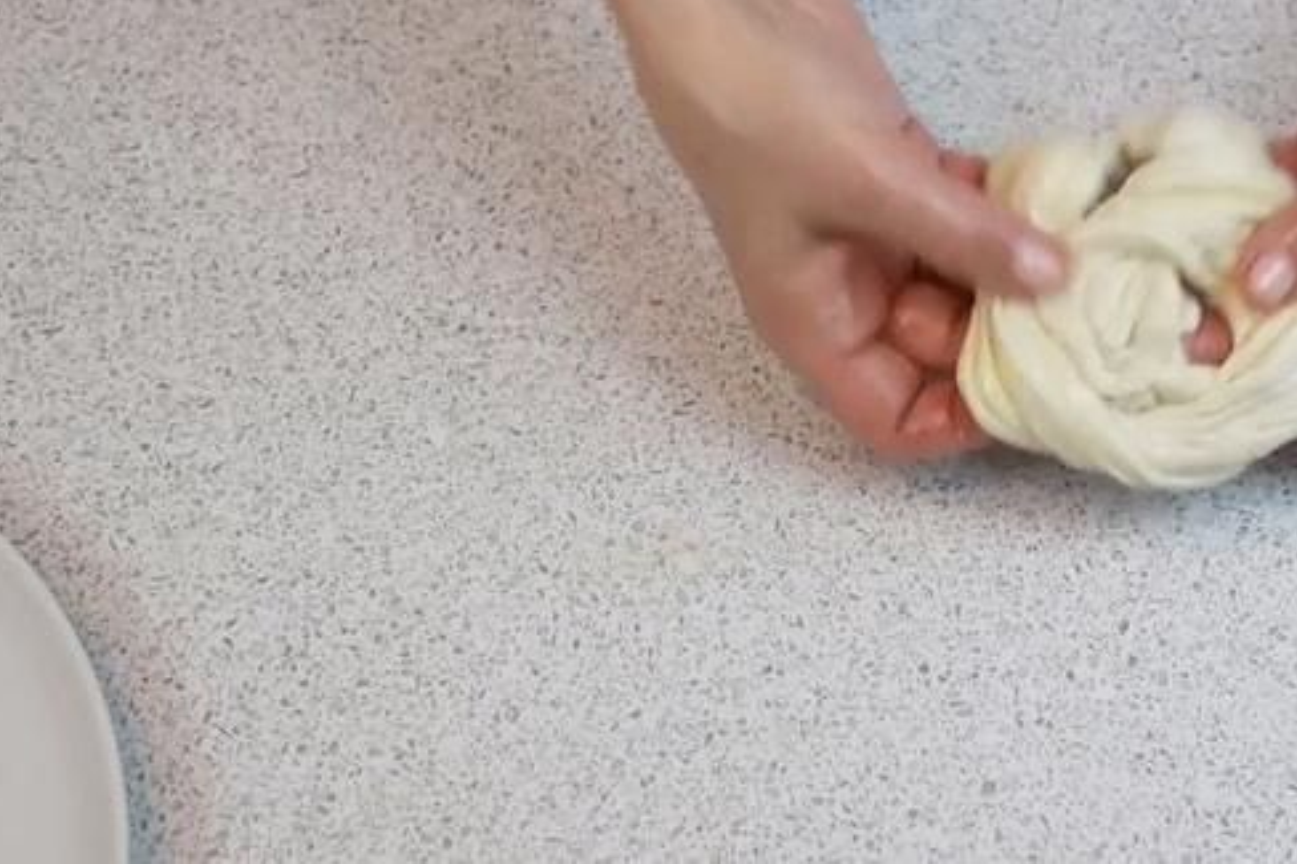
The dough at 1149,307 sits 101.2 cm from the camera.
